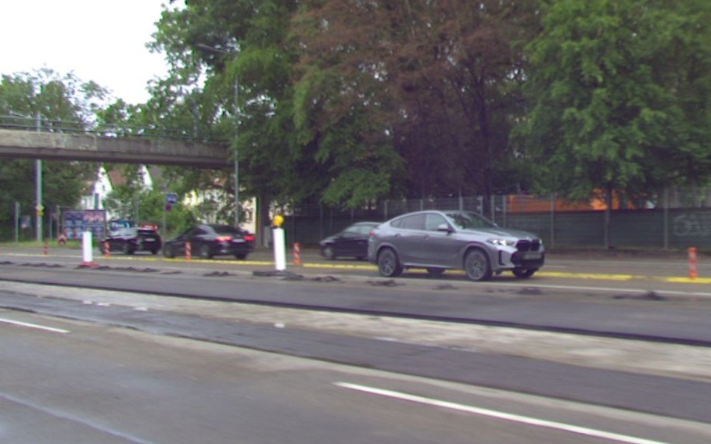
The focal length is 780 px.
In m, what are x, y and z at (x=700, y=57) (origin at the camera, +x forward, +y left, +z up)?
(25.42, -11.79, 5.50)

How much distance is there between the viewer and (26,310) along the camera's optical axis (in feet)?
59.4

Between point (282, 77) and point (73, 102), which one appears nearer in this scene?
point (282, 77)

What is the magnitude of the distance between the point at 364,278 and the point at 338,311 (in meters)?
6.59

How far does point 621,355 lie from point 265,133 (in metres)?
32.7

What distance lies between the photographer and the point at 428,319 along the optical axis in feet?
40.4

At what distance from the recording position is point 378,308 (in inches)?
562

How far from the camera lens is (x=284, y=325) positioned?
1346 cm

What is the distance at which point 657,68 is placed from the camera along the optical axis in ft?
89.8

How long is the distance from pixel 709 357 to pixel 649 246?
2070cm

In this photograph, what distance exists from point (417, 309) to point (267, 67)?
26.8 meters

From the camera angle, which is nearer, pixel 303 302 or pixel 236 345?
pixel 236 345

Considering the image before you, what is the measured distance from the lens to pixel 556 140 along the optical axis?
2927cm

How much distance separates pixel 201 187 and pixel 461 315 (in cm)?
4754

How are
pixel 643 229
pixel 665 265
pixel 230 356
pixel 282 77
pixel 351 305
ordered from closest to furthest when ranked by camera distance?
pixel 230 356 < pixel 351 305 < pixel 665 265 < pixel 643 229 < pixel 282 77

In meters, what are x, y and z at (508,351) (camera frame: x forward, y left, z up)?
(9.41, -1.87, -1.54)

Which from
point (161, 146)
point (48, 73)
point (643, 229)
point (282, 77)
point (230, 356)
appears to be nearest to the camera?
point (230, 356)

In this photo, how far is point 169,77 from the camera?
60.9 m

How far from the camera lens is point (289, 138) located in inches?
1619

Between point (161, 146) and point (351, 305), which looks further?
point (161, 146)

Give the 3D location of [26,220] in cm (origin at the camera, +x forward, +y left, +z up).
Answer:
(7389, 2881, 8)

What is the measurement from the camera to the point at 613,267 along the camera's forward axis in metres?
24.4

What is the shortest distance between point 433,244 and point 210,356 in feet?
31.3
